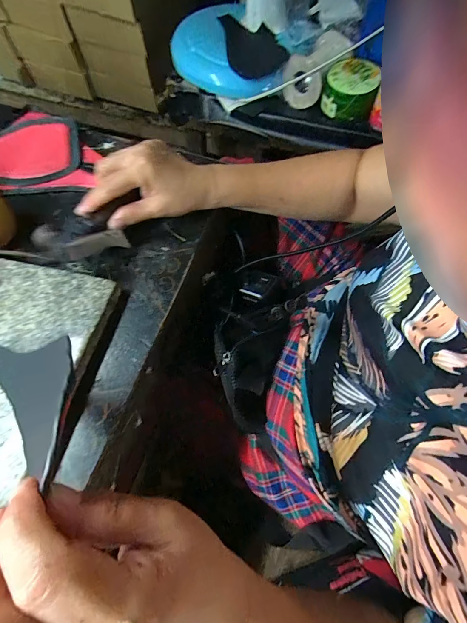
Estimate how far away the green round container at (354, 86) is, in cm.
59.3
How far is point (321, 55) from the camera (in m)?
0.572
